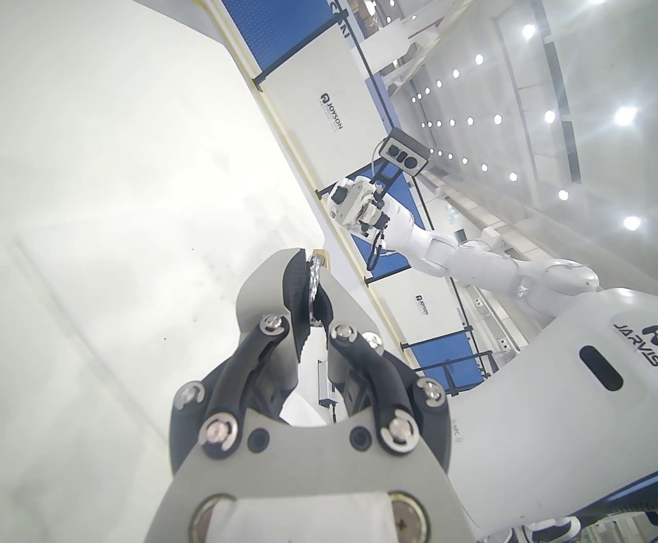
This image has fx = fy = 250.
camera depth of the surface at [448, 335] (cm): 368.6
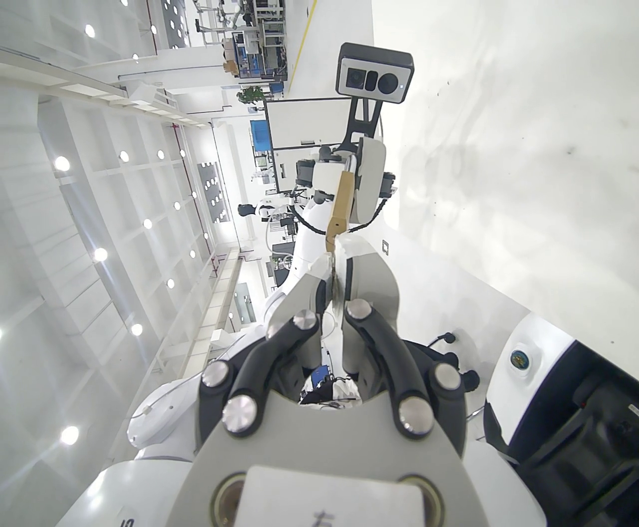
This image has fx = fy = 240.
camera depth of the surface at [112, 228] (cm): 352.4
